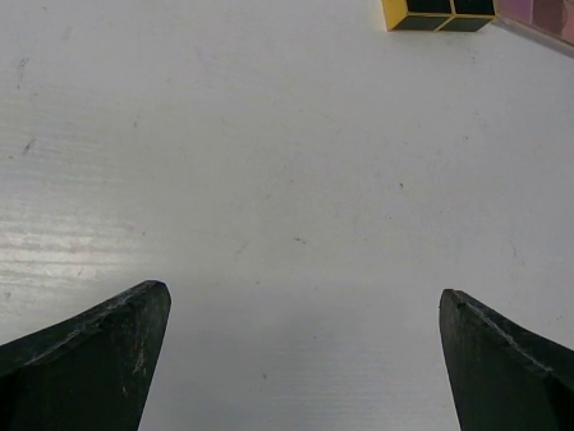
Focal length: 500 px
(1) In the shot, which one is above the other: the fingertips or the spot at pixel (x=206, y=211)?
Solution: In the shot, the spot at pixel (x=206, y=211) is above the fingertips.
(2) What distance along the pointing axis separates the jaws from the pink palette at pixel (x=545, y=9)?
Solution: Close to 291mm.
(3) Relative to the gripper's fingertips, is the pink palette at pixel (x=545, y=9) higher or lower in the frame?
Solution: In the frame, the pink palette at pixel (x=545, y=9) appears higher than the gripper's fingertips.
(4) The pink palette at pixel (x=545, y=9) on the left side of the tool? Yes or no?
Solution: no
